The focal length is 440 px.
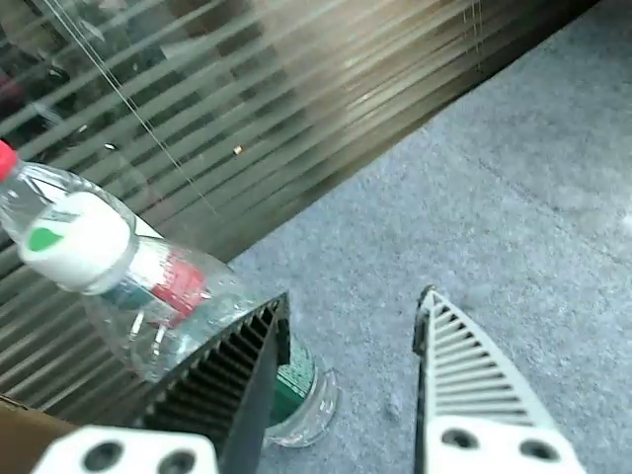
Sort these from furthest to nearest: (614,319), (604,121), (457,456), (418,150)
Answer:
(418,150)
(604,121)
(614,319)
(457,456)

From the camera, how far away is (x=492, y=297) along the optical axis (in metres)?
0.311

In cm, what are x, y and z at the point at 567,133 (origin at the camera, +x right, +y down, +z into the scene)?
(20.6, -8.4, 36.8)

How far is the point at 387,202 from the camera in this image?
398 millimetres

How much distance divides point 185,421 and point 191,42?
0.330 meters

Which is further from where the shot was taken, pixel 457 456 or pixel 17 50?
pixel 17 50

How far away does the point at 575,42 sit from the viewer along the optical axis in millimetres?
427

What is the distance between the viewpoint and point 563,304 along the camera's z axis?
0.290 meters

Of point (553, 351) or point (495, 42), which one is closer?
point (553, 351)

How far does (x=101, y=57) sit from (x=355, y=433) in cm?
32.1

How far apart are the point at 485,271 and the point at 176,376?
0.906ft

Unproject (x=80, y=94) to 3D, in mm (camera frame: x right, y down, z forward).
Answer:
(-178, -107, 339)

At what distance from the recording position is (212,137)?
0.393 metres

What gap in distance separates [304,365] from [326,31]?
11.14 inches

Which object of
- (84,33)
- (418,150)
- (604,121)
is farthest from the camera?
(418,150)

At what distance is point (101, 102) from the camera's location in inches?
13.68

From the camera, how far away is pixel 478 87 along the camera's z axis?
17.34 inches

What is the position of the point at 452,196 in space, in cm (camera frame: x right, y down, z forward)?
(11.5, -3.4, 37.5)

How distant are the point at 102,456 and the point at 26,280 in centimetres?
37.8

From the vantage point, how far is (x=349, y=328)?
339 millimetres

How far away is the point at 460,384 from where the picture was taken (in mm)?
90

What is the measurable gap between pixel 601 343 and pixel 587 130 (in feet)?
0.602

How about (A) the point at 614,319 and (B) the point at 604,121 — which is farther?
(B) the point at 604,121
